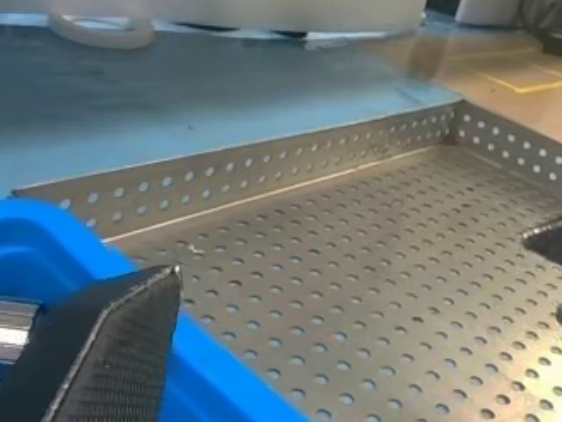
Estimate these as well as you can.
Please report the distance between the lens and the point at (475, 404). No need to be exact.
29 centimeters
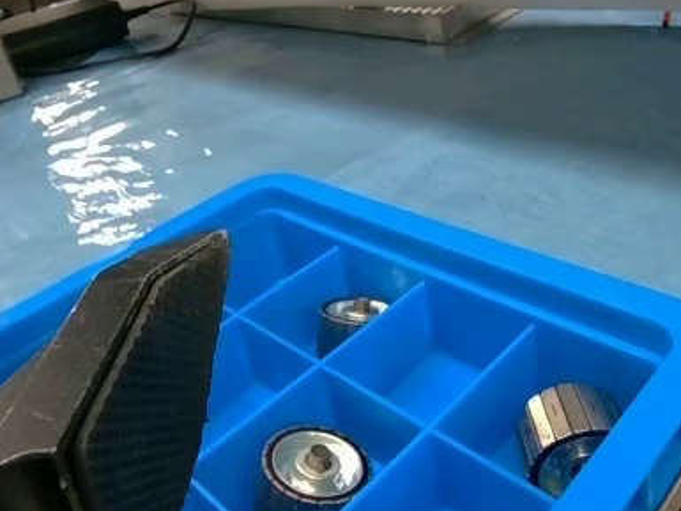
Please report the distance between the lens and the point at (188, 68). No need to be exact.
75 centimeters
